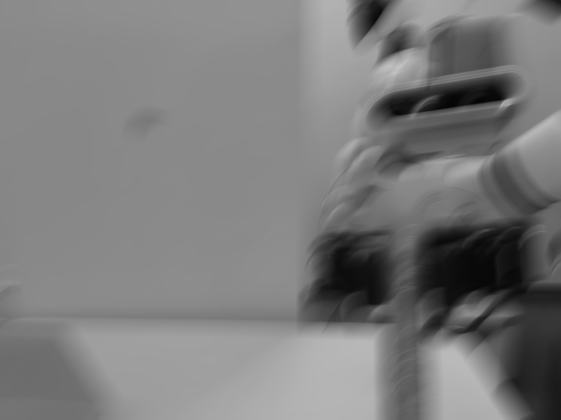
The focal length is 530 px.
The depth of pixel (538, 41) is 2.30 m.
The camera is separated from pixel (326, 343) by 0.63 m.
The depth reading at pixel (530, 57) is 2.30 m.
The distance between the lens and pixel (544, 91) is 2.33 m.
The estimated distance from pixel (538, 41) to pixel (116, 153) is 2.20 m.
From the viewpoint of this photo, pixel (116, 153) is 0.66 m away.
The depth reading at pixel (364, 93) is 2.33 m.
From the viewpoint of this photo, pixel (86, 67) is 0.64 m away.
